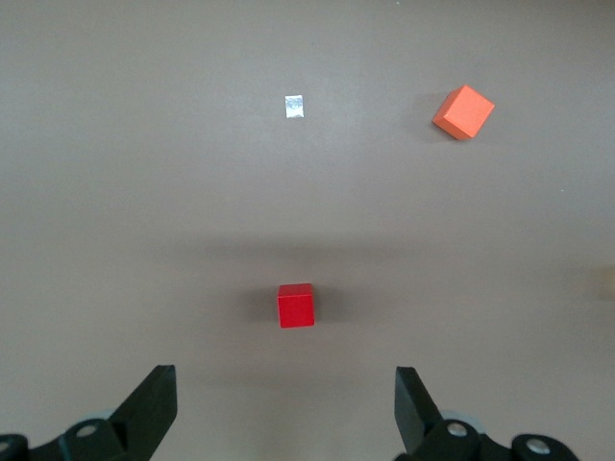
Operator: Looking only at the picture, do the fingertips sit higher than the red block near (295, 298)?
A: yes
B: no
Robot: B
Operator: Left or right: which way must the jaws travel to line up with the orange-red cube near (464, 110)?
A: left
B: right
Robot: B
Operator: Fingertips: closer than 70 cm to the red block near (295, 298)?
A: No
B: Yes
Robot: B
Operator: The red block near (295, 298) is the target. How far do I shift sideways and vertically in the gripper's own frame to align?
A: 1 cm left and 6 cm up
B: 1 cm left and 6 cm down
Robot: B
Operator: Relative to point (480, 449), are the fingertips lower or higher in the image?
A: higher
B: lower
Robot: A
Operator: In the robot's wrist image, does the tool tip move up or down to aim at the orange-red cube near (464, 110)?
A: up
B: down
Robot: A
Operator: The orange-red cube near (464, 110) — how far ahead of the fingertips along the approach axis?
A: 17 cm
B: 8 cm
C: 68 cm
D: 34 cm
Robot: D
